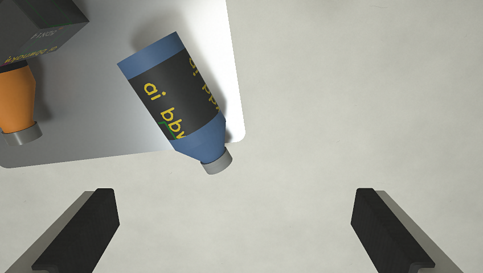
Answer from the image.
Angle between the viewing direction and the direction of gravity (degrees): 26
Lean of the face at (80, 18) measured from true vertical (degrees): 0
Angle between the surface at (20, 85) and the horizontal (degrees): 75
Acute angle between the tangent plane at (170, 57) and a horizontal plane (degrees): 44
